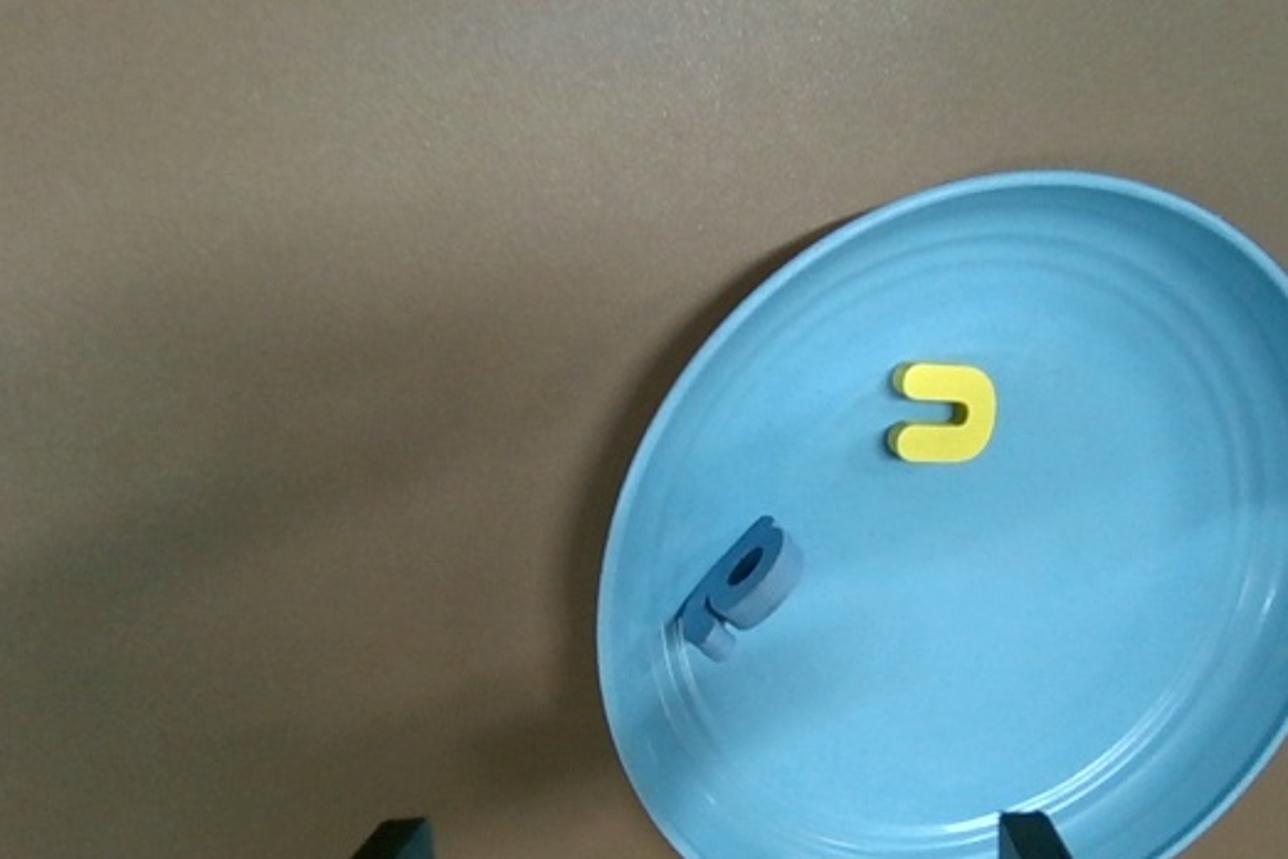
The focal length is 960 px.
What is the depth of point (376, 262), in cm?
19.4
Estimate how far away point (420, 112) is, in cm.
18.9
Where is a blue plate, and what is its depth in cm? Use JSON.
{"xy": [1220, 699], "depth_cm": 26.5}
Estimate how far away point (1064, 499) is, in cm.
24.6
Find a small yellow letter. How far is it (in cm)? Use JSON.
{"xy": [978, 413], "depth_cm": 22.6}
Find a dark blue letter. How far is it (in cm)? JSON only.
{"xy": [741, 591], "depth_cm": 21.2}
